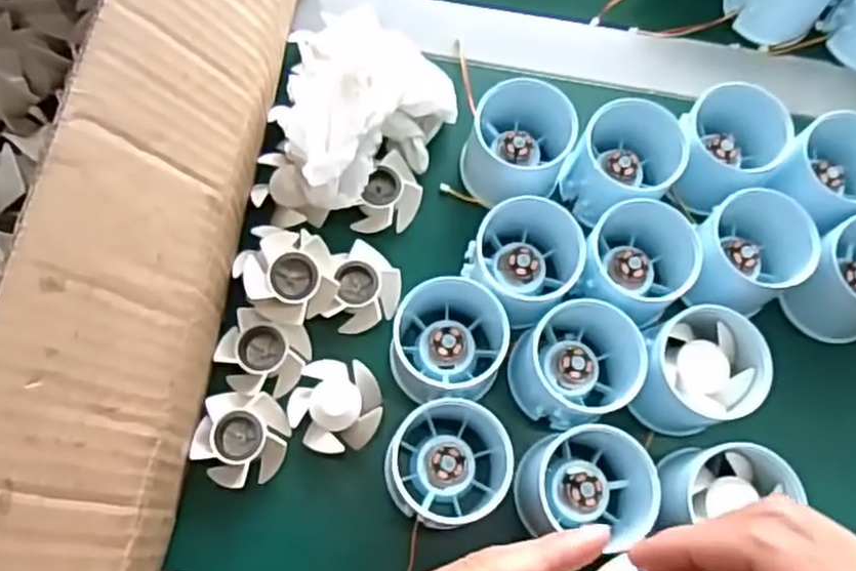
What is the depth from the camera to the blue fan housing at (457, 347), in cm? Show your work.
Edges: (449, 275), (449, 397)
Physical size across the line of sight ≈ 6.0 cm
Apparent size = 397 - 275 = 122 px
Focal length ≈ 740 px
Distance from the camera = focal length × physical size / apparent size = 740 × 6.0 / 122 = 36.4 cm
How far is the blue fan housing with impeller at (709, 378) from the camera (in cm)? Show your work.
Edges: (647, 370), (774, 370)
Physical size across the line of sight ≈ 6.1 cm
Apparent size = 774 - 647 = 127 px
Distance from the camera = focal length × physical size / apparent size = 740 × 6.1 / 127 = 35.5 cm
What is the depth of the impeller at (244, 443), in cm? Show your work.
Edges: (191, 442), (287, 441)
Physical size across the line of sight ≈ 4.6 cm
Apparent size = √((287 - 191)² + (442 - 441)²) = 96 px
Distance from the camera = focal length × physical size / apparent size = 740 × 4.6 / 96 = 35.5 cm
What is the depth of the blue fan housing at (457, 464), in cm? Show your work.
Edges: (449, 398), (449, 529)
Physical size across the line of sight ≈ 6.1 cm
Apparent size = 529 - 398 = 131 px
Distance from the camera = focal length × physical size / apparent size = 740 × 6.1 / 131 = 34.5 cm
